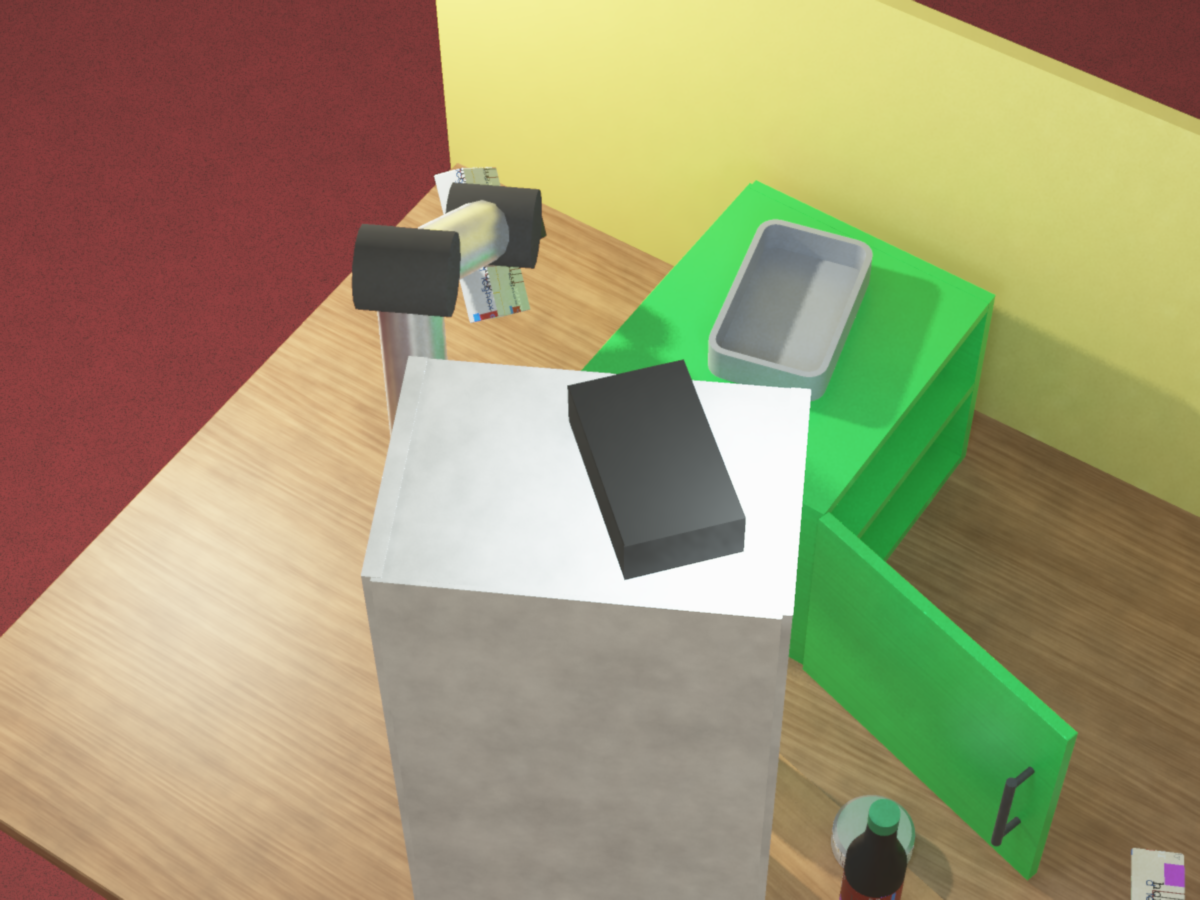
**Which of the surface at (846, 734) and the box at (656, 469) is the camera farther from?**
the surface at (846, 734)

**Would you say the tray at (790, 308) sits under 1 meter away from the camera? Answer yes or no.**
no

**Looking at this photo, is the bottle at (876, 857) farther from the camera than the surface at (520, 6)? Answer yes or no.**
no

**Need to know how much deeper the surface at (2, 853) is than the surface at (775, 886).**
approximately 0.84 meters

